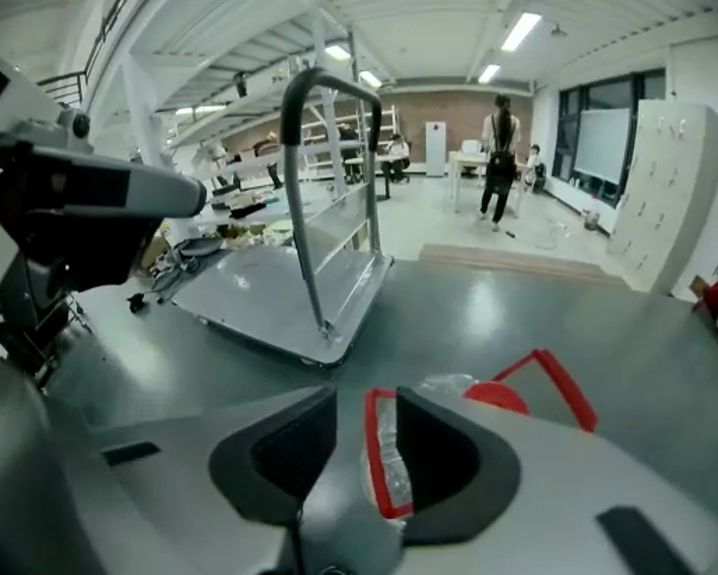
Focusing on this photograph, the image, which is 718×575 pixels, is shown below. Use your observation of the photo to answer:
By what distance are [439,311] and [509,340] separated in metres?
0.32

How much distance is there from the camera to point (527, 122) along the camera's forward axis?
136.04 inches

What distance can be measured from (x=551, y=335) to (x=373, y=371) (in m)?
0.76

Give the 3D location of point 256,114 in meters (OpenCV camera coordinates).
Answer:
(-0.922, -1.543, 1.463)

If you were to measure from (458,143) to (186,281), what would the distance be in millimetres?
6106

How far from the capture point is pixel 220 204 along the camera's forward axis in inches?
78.87

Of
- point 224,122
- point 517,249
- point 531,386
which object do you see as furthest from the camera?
point 517,249

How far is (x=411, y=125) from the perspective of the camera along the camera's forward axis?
4570mm

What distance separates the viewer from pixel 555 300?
84.1cm

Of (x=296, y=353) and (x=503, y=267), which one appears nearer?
(x=296, y=353)

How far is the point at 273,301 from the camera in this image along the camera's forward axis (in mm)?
846

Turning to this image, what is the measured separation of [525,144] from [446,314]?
5983 mm

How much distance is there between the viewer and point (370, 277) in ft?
2.90

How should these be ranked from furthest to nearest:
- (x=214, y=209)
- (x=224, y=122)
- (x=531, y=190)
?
(x=531, y=190) → (x=214, y=209) → (x=224, y=122)

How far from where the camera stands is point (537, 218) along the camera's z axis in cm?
244.3

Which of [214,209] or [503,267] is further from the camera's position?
[214,209]

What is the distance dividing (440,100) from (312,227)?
5944 mm

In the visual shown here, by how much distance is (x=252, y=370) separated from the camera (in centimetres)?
80.0

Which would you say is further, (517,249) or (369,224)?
(517,249)

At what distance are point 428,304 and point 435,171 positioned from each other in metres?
5.40

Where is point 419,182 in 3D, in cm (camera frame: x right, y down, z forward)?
(147.3, -255.9, 472.6)

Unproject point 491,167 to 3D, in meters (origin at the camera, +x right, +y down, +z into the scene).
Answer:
(1.626, -1.490, 2.145)

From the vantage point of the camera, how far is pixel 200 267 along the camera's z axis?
1.64 m
